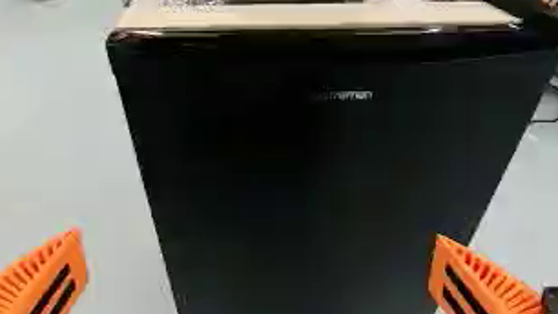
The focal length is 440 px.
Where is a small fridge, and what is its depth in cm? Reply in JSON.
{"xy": [332, 84], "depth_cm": 44.8}
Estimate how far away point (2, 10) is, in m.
2.380
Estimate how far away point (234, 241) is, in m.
0.614
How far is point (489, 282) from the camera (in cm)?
14.6
